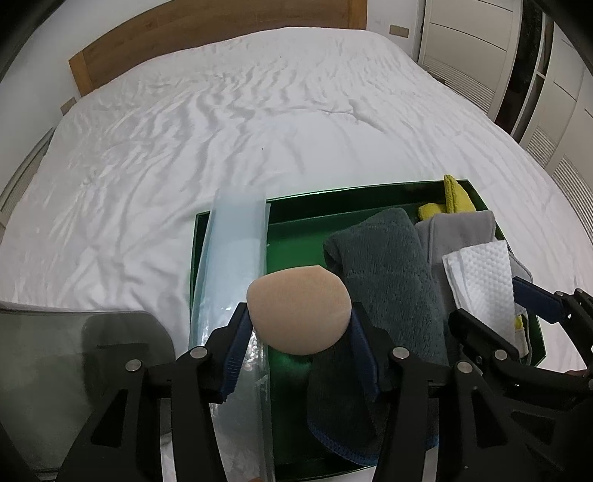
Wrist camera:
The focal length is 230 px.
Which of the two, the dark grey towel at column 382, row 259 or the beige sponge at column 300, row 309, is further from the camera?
dark grey towel
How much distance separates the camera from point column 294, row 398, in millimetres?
122
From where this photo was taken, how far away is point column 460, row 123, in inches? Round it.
13
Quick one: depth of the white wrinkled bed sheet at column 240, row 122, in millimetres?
307
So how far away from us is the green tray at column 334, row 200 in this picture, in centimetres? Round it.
19
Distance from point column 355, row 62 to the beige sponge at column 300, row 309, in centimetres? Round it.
70
